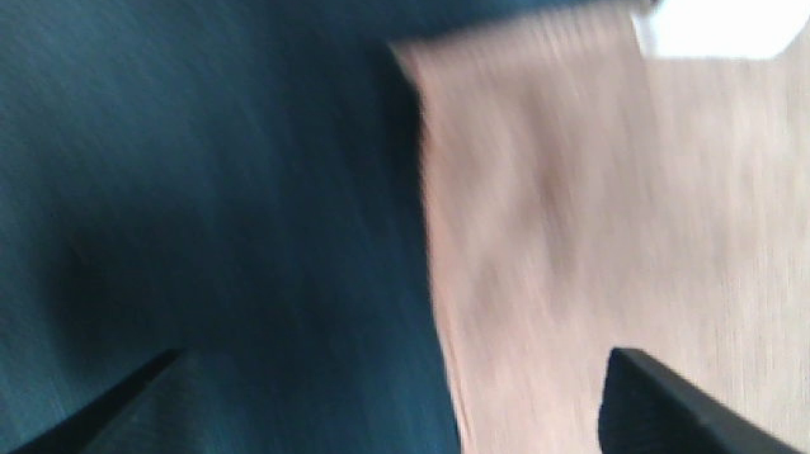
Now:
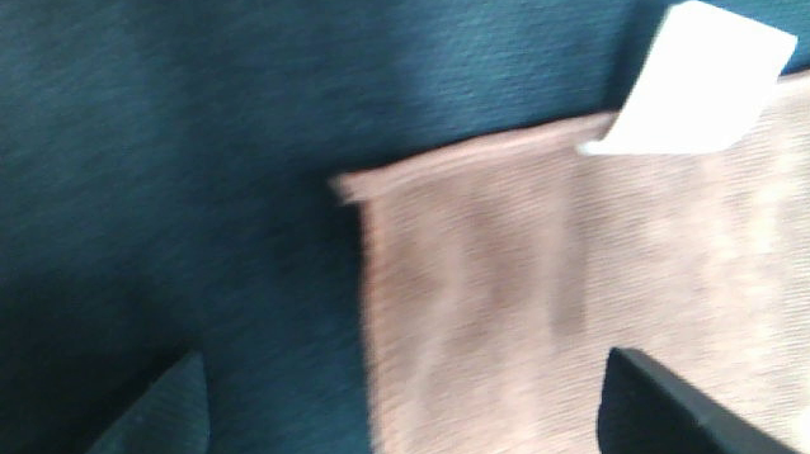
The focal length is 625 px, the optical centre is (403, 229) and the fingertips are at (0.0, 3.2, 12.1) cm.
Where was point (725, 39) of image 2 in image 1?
out of view
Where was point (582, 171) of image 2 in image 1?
[631, 61]
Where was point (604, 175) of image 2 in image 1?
[654, 69]
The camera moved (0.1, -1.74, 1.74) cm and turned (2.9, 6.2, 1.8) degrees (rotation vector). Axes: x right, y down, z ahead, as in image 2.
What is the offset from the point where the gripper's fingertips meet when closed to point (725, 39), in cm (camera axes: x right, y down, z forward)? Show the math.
In image 1: out of view, so can't triangulate
Estimated depth ≈ 11.7 cm
Right of the camera = (x - centre x) · depth / focal length = (725 - 403) · 11.7 / 625 = 6.0 cm
Down from the camera = (y - centre y) · depth / focal length = (39 - 229) · 11.7 / 625 = -3.6 cm
From the fingertips = (right, down, depth) - fingertips = (6.0, -3.6, 11.7) - (0.0, 3.2, 12.1) = (6.0, -6.8, -0.4) cm
Between the fingers? no
